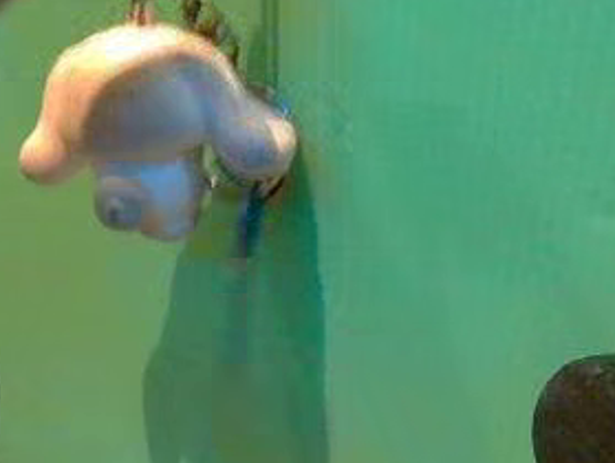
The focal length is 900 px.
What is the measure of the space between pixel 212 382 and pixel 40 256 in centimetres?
6.5

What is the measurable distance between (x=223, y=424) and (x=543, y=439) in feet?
0.435

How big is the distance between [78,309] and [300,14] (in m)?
0.119

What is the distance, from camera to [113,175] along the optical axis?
0.486ft

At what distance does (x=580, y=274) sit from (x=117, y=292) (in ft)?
0.402

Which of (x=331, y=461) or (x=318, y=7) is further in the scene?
(x=331, y=461)

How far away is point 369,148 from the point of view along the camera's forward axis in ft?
0.542

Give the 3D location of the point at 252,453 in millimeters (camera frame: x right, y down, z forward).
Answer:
(-14, 56, 221)

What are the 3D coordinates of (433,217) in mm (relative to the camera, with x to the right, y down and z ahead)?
(22, -2, 163)

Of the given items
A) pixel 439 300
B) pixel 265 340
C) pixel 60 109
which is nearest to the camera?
pixel 60 109

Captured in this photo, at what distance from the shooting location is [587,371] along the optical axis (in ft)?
0.314

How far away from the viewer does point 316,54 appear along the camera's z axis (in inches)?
6.45

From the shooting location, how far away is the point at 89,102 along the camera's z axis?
0.452 feet

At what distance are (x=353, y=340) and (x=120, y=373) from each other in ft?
0.287

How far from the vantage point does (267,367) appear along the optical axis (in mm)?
204

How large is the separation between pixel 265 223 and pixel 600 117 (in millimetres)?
72

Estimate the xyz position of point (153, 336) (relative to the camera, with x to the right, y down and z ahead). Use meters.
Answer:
(-0.040, 0.027, 0.227)

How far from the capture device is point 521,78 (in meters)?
0.144

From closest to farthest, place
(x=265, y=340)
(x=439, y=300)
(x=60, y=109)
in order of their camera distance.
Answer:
(x=60, y=109) < (x=439, y=300) < (x=265, y=340)

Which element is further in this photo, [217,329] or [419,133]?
[217,329]

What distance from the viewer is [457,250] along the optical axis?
0.531ft

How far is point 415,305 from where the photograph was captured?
17.2cm

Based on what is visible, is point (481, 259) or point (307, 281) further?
point (307, 281)
